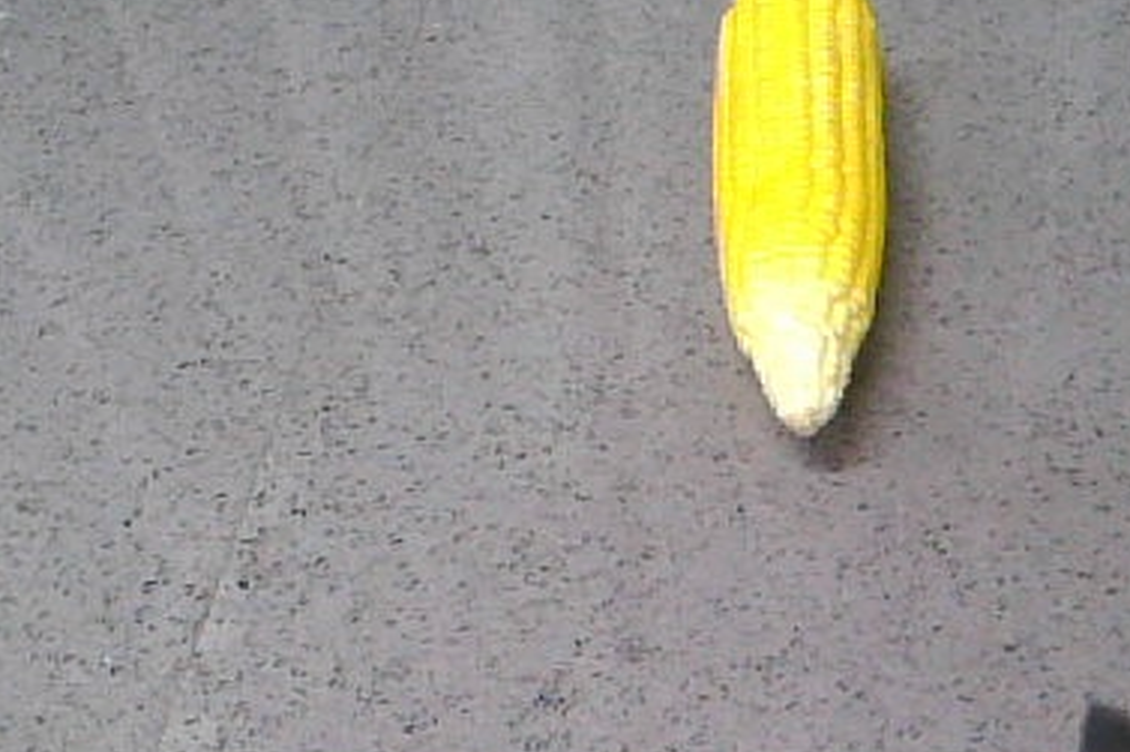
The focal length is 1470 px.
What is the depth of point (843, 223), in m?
0.377
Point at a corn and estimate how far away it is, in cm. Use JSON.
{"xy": [798, 55], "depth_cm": 41.9}
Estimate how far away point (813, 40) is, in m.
0.423
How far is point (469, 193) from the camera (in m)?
0.457
